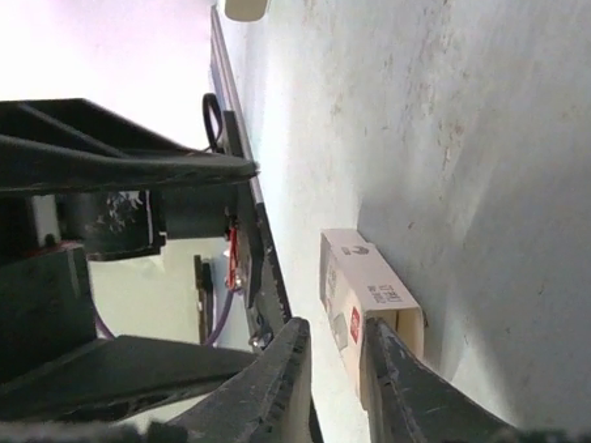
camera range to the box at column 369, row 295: 16.0 centimetres
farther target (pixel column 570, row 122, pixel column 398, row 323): pixel column 398, row 323
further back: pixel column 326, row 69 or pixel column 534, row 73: pixel column 326, row 69
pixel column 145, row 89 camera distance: 76.2 centimetres
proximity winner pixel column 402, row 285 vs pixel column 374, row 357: pixel column 374, row 357
